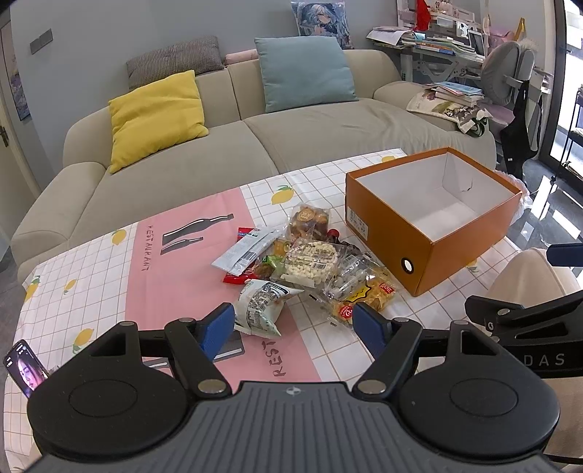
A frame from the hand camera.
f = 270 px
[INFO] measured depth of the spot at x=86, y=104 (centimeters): 102.5
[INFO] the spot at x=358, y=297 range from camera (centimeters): 36.2
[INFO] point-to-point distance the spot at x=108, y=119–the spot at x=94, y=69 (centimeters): 37.1
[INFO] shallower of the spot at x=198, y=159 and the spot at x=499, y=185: spot at x=499, y=185
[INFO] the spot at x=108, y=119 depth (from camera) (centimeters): 100.1
